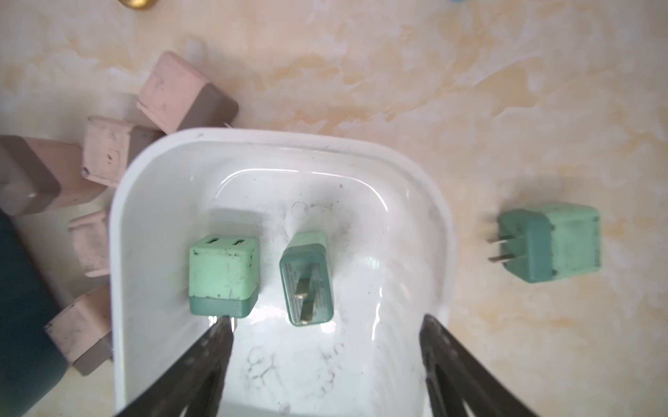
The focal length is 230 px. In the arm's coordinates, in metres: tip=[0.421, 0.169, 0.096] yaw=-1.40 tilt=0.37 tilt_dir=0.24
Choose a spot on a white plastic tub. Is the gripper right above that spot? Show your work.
White plastic tub: at (263, 184)
Where the gripper would land: (331, 294)
Offset right in the image ≈ -0.051 m
Offset up in the image ≈ 0.057 m
Image right, in the arm's axes = (cos(yaw), sin(yaw)) = (cos(-1.40), sin(-1.40)) = (0.170, -0.985)
Image up, in the arm's axes = (-sin(yaw), cos(yaw)) = (0.985, 0.170)
Move = offset right · image right + offset up · image up = -0.051 · (0.170, -0.985) + 0.057 · (0.985, 0.170) = (0.047, 0.060) m
New position = tip + move = (0.421, 0.169) + (0.047, 0.060) = (0.468, 0.229) m
Length of the move = √(0.047² + 0.060²) = 0.076 m
Lined up (within 0.02 m)? 0.076 ≥ 0.02, so no
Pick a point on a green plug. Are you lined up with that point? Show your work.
Green plug: at (548, 238)
Where the gripper would land: (331, 294)
Offset right in the image ≈ 0.133 m
Offset up in the image ≈ 0.028 m
Image right, in the arm's axes = (cos(yaw), sin(yaw)) = (cos(-1.40), sin(-1.40)) = (0.170, -0.985)
Image up, in the arm's axes = (-sin(yaw), cos(yaw)) = (0.985, 0.170)
Move = offset right · image right + offset up · image up = 0.133 · (0.170, -0.985) + 0.028 · (0.985, 0.170) = (0.050, -0.126) m
New position = tip + move = (0.421, 0.169) + (0.050, -0.126) = (0.471, 0.043) m
Length of the move = √(0.050² + (-0.126)²) = 0.136 m
Lined up (within 0.02 m)? 0.136 ≥ 0.02, so no
